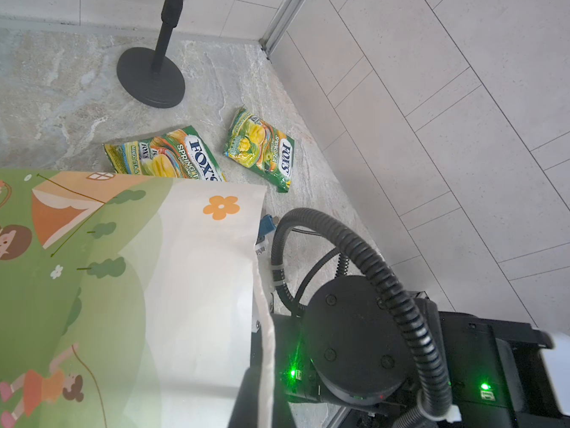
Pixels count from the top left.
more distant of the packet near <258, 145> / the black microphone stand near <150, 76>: packet
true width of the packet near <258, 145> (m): 0.145
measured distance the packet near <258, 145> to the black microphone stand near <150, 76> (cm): 22.0
